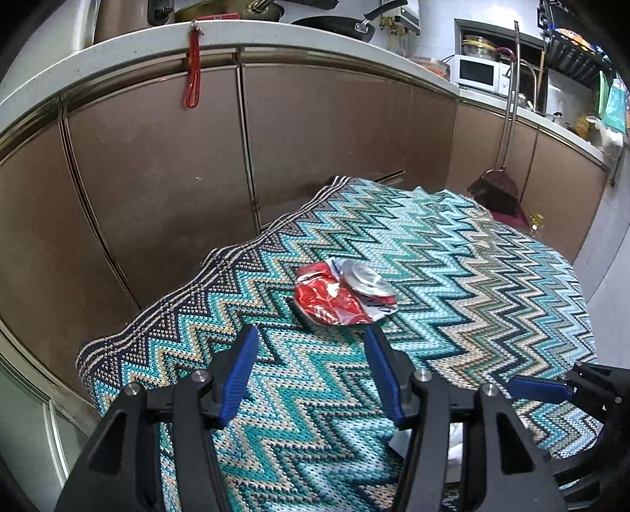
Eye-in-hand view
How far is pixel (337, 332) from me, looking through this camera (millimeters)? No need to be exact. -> 228 millimeters from the camera.
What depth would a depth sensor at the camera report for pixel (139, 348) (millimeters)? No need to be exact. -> It's roughly 201 millimeters from the lens.
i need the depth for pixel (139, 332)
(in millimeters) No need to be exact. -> Roughly 216 millimeters.
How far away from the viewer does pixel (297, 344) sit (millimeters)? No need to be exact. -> 219 millimeters or so.
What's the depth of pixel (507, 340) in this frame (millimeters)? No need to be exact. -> Around 196 millimeters.
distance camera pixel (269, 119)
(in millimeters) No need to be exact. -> Depth: 346 millimeters.
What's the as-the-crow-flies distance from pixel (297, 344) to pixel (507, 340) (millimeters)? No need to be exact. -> About 234 millimeters apart.
